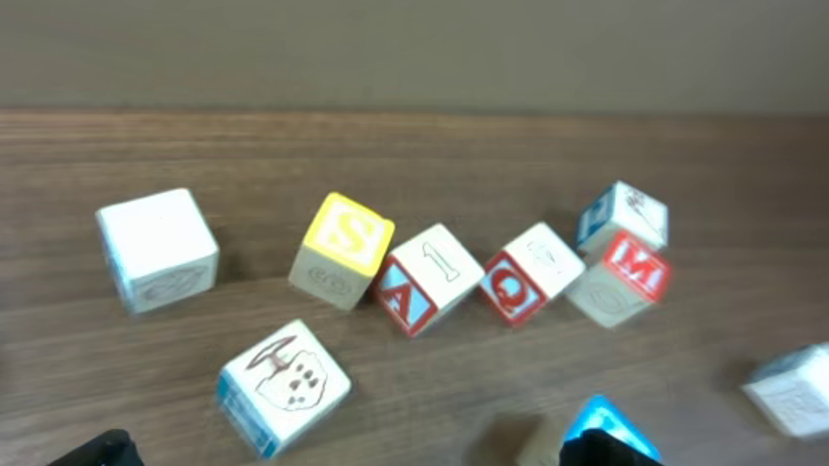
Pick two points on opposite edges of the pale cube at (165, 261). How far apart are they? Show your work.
True size ≈ 3.9 cm
Opposite edges: (144, 197), (178, 300)
Size in the image = √((178 − 144)² + (300 − 197)²) = 108 px
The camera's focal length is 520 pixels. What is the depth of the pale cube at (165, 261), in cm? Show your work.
Distance = focal length × true size / size in the image = 520 × 3.9 / 108 = 18.8 cm
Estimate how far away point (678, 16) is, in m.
0.29
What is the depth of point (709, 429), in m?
0.25
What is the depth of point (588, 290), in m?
0.24
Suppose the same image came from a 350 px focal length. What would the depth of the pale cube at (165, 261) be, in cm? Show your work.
Distance = focal length × true size / size in the image = 350 × 3.9 / 108 = 12.6 cm
